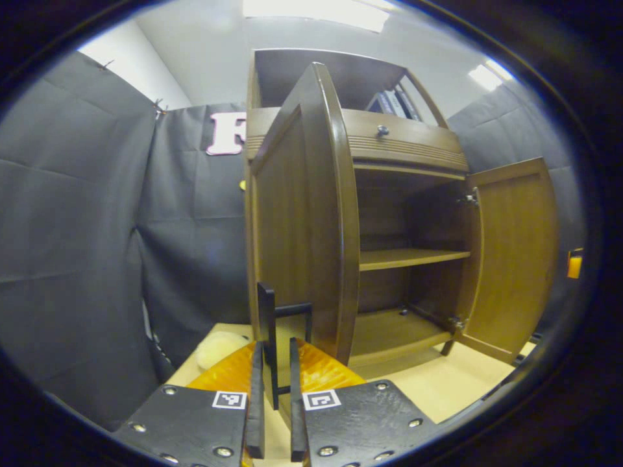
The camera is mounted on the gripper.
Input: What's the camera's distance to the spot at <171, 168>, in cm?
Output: about 61 cm
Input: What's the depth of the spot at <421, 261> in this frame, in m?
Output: about 0.35 m
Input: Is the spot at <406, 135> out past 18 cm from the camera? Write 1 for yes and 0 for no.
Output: 1
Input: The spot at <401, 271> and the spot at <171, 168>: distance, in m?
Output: about 0.94 m
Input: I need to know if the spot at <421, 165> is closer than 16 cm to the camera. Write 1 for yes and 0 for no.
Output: 0
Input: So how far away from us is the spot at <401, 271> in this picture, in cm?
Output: about 69 cm
